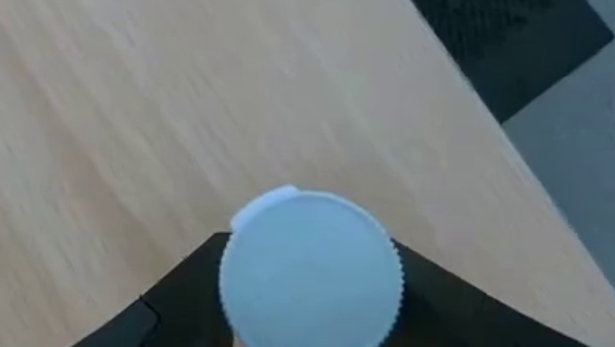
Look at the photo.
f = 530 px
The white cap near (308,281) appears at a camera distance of 77 mm.
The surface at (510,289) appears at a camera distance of 140 mm.
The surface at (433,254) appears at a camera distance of 139 mm.
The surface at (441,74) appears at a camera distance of 142 mm.
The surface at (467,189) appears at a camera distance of 141 mm.
